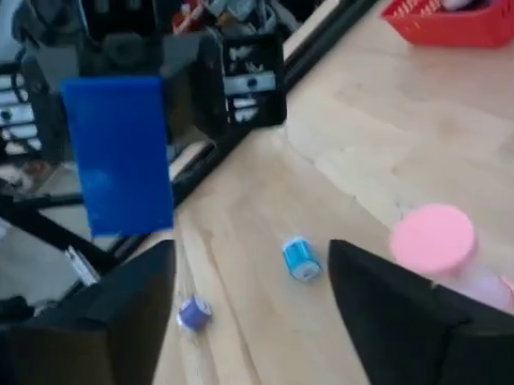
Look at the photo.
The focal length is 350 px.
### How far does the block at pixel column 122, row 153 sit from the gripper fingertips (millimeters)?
About 64 millimeters straight-line.

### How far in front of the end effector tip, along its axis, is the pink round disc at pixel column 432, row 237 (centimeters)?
7.7 centimeters or so.

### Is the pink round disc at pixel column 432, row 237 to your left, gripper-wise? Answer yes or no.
no

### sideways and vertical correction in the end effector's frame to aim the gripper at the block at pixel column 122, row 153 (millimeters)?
Move 47 millimeters left and 24 millimeters up.

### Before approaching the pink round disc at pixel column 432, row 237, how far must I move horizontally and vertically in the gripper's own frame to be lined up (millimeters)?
Go 109 millimeters right and 34 millimeters down.

